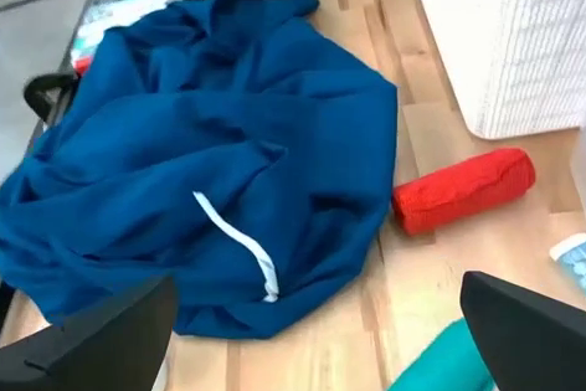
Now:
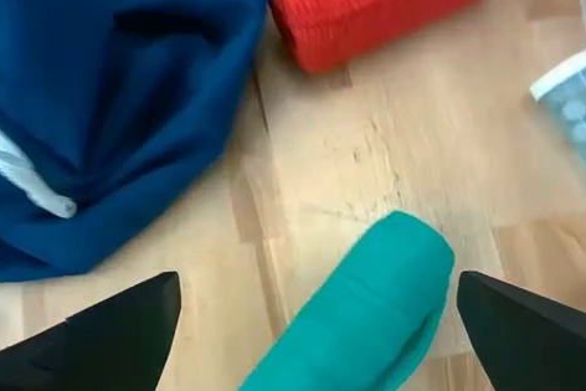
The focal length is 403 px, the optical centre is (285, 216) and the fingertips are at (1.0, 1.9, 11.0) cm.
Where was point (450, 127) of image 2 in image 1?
[500, 272]
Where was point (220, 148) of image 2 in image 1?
[358, 272]
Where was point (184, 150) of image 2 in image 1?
[337, 272]
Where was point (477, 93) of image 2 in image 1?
[517, 254]
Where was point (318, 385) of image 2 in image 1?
out of view
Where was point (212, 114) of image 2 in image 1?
[356, 253]
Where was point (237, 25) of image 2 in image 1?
[373, 207]
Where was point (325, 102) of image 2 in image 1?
[420, 252]
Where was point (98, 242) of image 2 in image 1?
[281, 320]
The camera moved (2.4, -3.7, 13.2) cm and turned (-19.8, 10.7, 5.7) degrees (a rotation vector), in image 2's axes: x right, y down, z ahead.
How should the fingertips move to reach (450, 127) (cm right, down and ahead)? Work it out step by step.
Same point in image 1: (500, 272)
Lens distortion: small
Without the rotation = (500, 272) rotated by (19.8, -10.7, -5.7) degrees = (411, 115)
Parallax in x = 411 − 450 = -39 px
Pixels from centre = 411 − 285 = 126 px
Depth = (focal length × move right − pixels from centre × move ahead) / parallax = (403 × 2.4 − 126 × 13.2) / (-39) = (967.2 − 1663.2) / (-39) = -696 / (-39) = 17.8 cm
Right of the camera = (x − centre x) × depth / focal length = (450 − 285) × 17.8 / 403 = 7.3 cm
Down from the camera = (y − centre y) × depth / focal length = (127 − 216) × 17.8 / 403 = -3.9 cm
Offset = (right, down, depth) − fingertips = (7.3, -3.9, 17.8) − (1.0, 1.9, 11.0) = (6.3, -5.8, 6.8) cm
Between the fingers? no
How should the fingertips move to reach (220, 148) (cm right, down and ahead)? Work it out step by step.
Same point in image 1: (358, 272)
Lens distortion: small
Without the rotation = (358, 272) rotated by (19.8, -10.7, -5.7) degrees = (280, 127)
Parallax in x = 280 − 220 = 60 px
Pixels from centre = 280 − 285 = -5 px
Depth = (focal length × move right − pixels from centre × move ahead) / parallax = (403 × 2.4 − (-5) × 13.2) / 60 = (967.2 − (-66)) / 60 = 1033.2 / 60 = 17.2 cm
Right of the camera = (x − centre x) × depth / focal length = (220 − 285) × 17.2 / 403 = -2.8 cm
Down from the camera = (y − centre y) × depth / focal length = (148 − 216) × 17.2 / 403 = -2.9 cm
Offset = (right, down, depth) − fingertips = (-2.8, -2.9, 17.2) − (1.0, 1.9, 11.0) = (-3.8, -4.8, 6.2) cm
Between the fingers? no
